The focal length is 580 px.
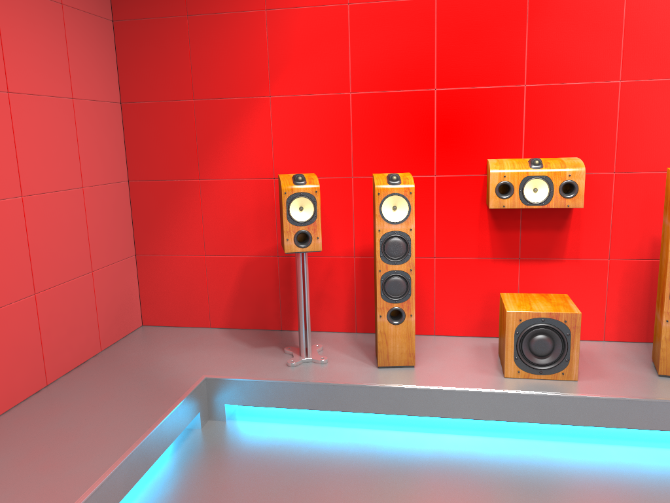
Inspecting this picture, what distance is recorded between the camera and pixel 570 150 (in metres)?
3.30

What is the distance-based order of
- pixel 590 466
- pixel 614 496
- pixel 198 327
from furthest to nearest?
pixel 198 327 > pixel 590 466 > pixel 614 496

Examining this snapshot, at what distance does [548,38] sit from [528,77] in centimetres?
22

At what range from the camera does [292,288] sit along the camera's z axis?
377 centimetres

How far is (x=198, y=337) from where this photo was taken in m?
3.75

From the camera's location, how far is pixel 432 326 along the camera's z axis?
12.0 ft

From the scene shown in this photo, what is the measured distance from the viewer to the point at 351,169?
11.6 feet

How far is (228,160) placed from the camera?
3682 mm

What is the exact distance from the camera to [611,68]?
318 centimetres

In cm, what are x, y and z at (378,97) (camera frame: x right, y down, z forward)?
(26, -91, 344)

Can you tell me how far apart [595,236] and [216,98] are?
95.3 inches

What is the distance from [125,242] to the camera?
150 inches

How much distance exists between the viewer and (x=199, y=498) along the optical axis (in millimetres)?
2476

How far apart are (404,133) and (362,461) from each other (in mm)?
1857

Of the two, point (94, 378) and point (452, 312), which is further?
point (452, 312)

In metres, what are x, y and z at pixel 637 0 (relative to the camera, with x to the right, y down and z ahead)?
(1.61, -1.33, 3.09)

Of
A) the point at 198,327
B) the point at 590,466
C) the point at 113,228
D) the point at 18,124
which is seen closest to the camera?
the point at 590,466

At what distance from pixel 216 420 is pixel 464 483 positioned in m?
1.37

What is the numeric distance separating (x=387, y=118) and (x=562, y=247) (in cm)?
128

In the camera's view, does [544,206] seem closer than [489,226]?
Yes

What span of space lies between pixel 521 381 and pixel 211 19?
2739 mm

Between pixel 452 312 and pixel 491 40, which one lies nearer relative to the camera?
pixel 491 40

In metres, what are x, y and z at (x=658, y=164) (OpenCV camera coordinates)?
(1.80, -0.48, 3.23)
